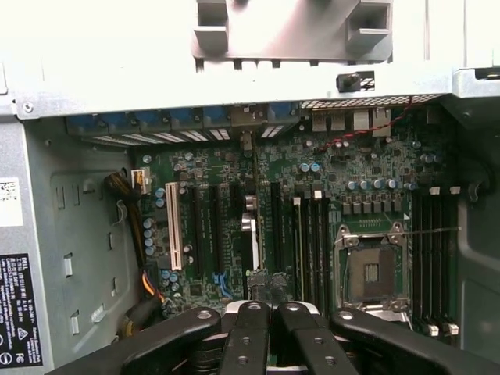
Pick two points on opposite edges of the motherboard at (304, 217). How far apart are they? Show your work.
Physical size ≈ 31.8 cm
Edge pixels: (142, 217), (453, 217)
Apparent size = 453 - 142 = 311 px
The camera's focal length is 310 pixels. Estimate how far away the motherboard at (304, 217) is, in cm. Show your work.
Depth = focal length · physical size / apparent size = 310 · 31.8 / 311 = 31.7 cm
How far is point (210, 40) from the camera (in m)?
0.294
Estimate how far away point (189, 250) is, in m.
0.306
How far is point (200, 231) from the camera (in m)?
0.308
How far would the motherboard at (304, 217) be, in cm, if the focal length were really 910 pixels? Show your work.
Depth = focal length · physical size / apparent size = 910 · 31.8 / 311 = 93.0 cm
